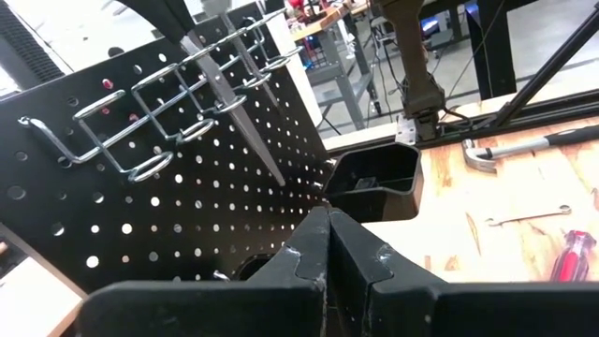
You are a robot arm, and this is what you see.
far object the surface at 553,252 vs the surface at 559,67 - the surface at 559,67
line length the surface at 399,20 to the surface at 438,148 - 32.8 centimeters
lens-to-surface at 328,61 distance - 236.7 centimeters
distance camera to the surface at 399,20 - 51.4 centimeters
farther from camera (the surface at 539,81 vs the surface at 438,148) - the surface at 438,148
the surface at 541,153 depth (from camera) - 55.9 centimeters
